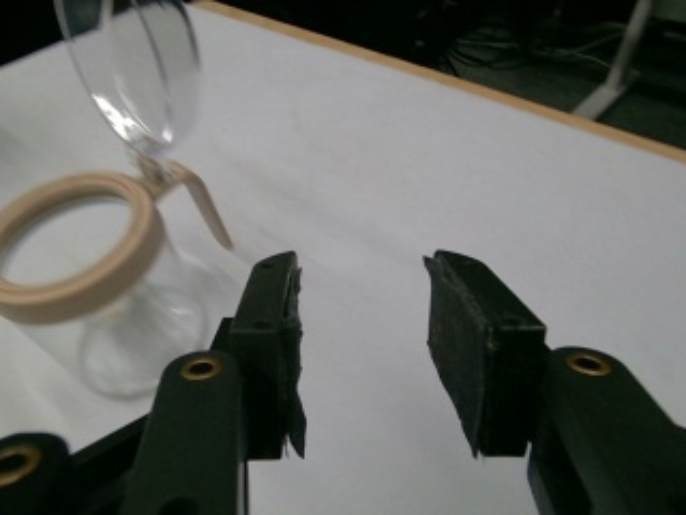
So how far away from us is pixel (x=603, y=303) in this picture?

26.7 cm

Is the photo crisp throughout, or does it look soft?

The photo looks somewhat soft and blurry rather than crisp throughout.

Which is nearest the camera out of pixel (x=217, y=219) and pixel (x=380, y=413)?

Pixel (x=380, y=413)

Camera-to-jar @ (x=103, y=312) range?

19.1 cm

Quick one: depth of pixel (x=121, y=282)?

18.5 cm

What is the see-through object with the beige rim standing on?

A white tabletop

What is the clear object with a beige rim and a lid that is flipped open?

It is a clear jar with a hinged lid.

